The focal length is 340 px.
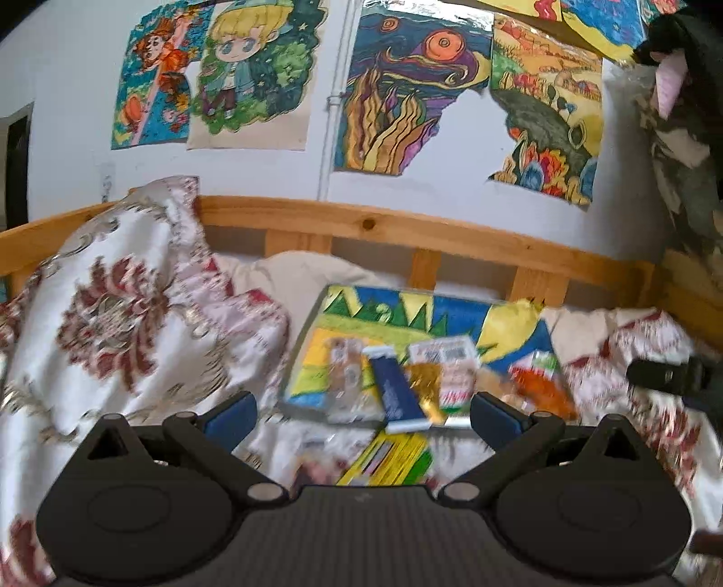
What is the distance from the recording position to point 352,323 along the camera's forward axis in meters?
0.518

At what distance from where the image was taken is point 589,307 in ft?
1.917

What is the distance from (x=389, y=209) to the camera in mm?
548

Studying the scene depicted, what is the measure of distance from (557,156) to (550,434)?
65.8 centimetres

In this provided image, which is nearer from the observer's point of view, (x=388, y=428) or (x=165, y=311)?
(x=388, y=428)

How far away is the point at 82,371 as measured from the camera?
0.236 metres

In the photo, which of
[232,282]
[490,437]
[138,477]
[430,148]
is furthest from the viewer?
[430,148]

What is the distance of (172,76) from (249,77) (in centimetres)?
20.1

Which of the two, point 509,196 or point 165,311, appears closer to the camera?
point 165,311

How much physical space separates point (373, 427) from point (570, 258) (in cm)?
47.8

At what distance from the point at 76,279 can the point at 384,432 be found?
1.259 ft

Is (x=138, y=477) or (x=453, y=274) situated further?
(x=453, y=274)

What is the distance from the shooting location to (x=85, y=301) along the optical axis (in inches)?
10.71

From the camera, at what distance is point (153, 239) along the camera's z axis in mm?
378

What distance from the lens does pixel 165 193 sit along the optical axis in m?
0.430

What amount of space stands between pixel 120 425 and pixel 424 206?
23.59 inches

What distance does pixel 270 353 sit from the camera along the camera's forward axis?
403mm

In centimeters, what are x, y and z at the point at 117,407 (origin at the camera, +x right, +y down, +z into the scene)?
(-24.4, 9.3, 25.7)

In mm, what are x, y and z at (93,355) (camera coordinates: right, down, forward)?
(-275, 42, 256)

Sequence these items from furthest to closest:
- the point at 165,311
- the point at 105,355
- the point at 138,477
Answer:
the point at 165,311 → the point at 105,355 → the point at 138,477

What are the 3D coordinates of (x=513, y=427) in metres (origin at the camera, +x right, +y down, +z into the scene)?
(0.049, 0.037, 0.097)

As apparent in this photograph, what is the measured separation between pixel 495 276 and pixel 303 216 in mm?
361

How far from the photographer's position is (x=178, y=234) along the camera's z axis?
0.435m
